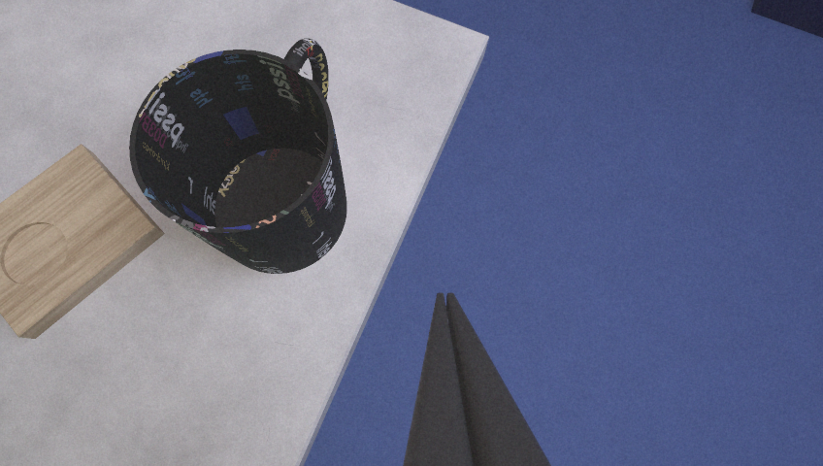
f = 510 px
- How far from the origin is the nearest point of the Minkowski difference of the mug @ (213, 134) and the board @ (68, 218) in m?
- 0.031 m
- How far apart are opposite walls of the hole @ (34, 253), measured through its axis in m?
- 0.039 m
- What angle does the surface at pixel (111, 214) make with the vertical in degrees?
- 90°
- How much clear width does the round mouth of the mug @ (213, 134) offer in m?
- 0.088 m
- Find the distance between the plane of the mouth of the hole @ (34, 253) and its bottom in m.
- 0.003 m
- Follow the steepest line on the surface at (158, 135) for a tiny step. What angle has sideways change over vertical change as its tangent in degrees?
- 1°
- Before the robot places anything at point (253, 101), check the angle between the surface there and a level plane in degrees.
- 88°
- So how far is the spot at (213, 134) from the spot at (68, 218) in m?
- 0.110 m
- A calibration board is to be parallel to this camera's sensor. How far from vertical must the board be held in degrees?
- 74°
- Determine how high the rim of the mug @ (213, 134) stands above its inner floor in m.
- 0.100 m
